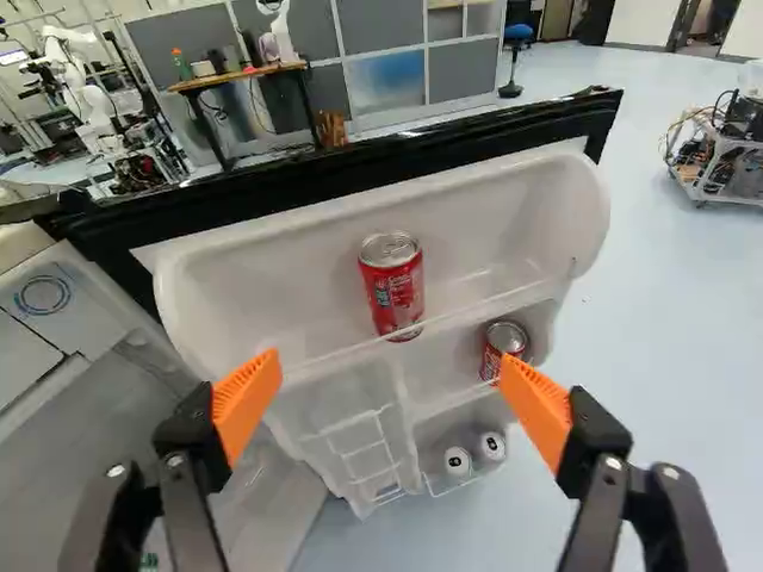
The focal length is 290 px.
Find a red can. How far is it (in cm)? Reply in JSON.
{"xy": [390, 259], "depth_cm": 23.5}
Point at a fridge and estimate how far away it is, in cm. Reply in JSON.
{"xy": [240, 259], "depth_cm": 23.1}
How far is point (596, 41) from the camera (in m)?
4.54
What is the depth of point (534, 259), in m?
0.33
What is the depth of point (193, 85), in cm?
210.1
